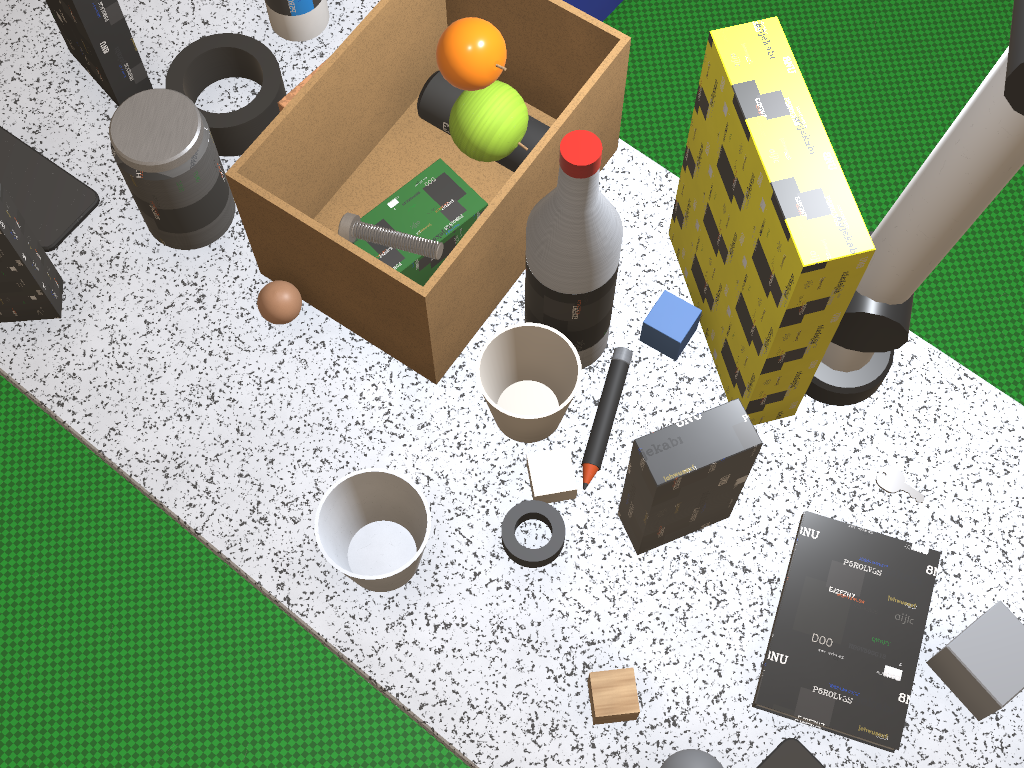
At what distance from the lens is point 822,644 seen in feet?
3.650

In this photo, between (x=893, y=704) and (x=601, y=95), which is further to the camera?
(x=601, y=95)

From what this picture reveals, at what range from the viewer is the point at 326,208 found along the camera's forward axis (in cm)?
129.2

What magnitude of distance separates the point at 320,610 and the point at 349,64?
1.529ft

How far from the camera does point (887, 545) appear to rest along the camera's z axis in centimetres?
114.6

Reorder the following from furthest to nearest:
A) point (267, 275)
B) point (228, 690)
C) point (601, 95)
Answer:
point (228, 690) → point (267, 275) → point (601, 95)

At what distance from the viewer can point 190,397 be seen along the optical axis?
121.8 cm

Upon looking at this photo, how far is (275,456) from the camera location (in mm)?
1195

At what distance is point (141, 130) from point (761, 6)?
166.2 cm

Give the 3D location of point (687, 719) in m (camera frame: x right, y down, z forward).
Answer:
(0.141, 0.270, 1.104)

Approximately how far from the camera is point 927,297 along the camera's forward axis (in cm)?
230.0

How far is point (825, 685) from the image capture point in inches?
43.27

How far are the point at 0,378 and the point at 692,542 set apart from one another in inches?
57.98

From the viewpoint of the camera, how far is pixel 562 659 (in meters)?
1.124

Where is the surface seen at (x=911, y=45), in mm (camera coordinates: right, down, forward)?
(731, -619, 2508)

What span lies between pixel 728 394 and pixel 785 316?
214 mm

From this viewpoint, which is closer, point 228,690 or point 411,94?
point 411,94

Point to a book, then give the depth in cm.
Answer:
(848, 631), 111.7 cm

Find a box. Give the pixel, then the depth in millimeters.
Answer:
(764,221), 991 millimeters
